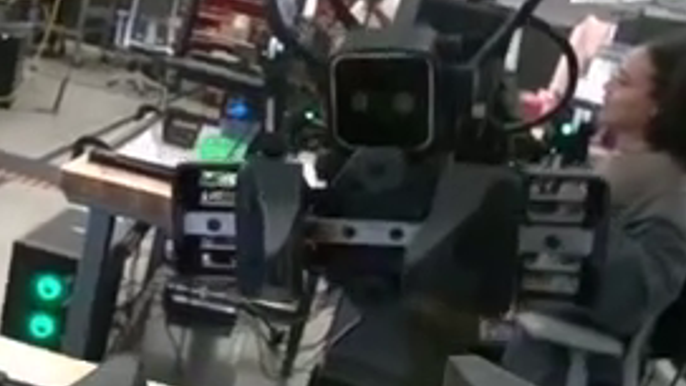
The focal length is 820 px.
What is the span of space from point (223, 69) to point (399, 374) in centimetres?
258.4

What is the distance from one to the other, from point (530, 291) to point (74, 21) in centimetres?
581.8

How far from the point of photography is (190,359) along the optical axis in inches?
102.15

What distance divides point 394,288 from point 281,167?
0.071 meters

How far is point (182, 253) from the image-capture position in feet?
1.226

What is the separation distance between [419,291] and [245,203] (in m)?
0.093

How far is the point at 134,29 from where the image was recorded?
559.3 cm

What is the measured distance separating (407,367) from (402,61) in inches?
14.23

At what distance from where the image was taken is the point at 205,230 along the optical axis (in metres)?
0.370

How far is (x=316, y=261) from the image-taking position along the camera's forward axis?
14.21 inches

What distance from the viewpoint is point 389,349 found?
2.168 ft

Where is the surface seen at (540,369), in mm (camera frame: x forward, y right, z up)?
(1829, 425, -388)

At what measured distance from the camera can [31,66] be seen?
5.940 m

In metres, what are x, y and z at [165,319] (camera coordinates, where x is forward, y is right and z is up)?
(2.765, -0.621, -0.437)

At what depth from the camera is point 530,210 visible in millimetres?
347

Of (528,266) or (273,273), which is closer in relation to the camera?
(273,273)

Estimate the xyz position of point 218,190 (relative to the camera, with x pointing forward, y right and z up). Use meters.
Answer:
(0.366, -0.057, 0.001)

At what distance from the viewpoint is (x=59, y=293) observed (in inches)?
86.28

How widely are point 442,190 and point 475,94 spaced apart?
2.99 inches
